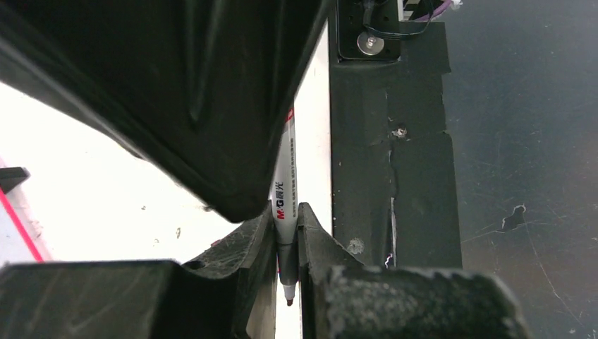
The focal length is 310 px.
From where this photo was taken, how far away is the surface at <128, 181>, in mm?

312 millimeters

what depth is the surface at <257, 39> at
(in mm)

62 millimeters

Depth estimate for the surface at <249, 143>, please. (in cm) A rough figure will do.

7 centimeters

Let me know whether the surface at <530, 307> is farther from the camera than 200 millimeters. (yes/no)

yes

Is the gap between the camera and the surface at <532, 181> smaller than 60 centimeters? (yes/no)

yes

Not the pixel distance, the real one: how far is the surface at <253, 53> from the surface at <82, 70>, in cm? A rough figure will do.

3 centimeters

